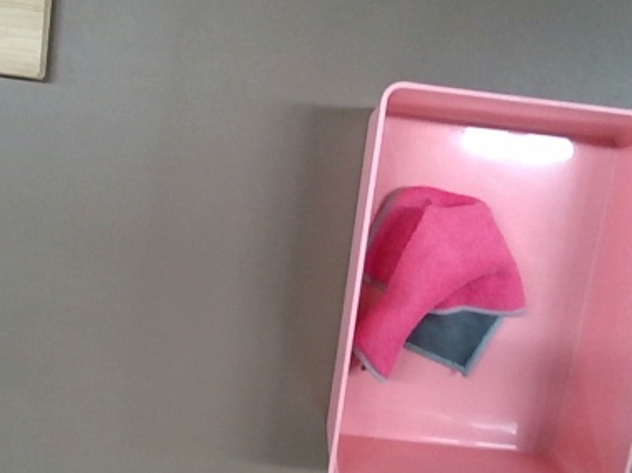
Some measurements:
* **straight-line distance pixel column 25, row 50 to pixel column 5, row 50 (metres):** 0.017
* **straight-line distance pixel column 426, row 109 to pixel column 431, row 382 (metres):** 0.247
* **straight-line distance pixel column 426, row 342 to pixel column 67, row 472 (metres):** 0.359
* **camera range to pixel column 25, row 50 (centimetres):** 52.7
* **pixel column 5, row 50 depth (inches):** 20.7
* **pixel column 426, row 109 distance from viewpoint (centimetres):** 54.5
